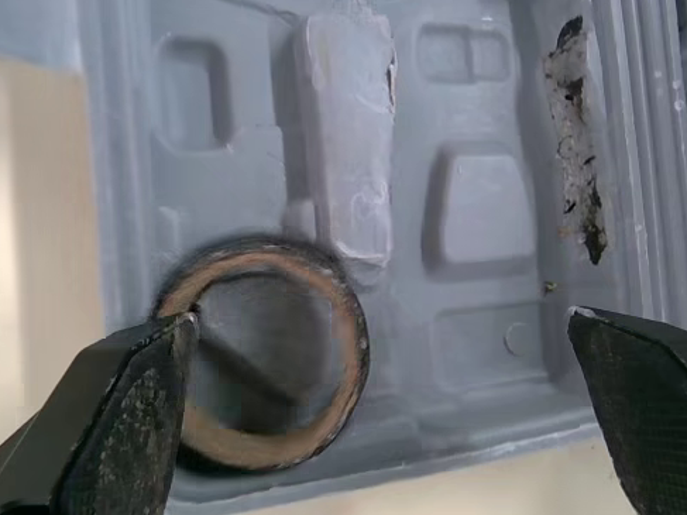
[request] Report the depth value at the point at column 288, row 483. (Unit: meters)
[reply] 0.101 meters
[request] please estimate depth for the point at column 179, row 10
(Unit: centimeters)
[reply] 11.9 centimeters
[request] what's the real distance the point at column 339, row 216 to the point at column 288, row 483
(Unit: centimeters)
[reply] 5.2 centimeters
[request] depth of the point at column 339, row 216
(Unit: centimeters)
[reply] 11.6 centimeters
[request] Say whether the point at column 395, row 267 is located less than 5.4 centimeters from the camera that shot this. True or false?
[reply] False
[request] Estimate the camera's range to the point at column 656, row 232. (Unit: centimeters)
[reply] 13.4 centimeters
